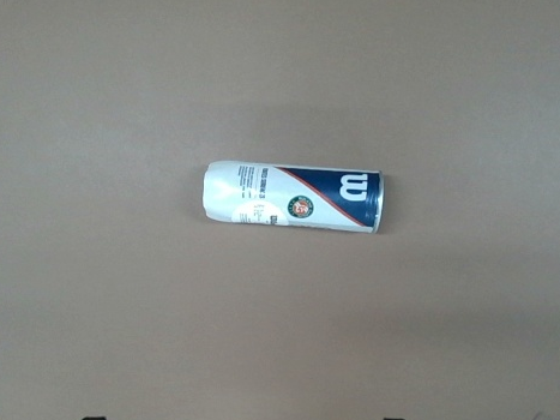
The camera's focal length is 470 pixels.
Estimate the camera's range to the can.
54.2 cm from the camera.
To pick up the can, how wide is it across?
About 6.9 cm.
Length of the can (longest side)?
Around 20.6 cm long.
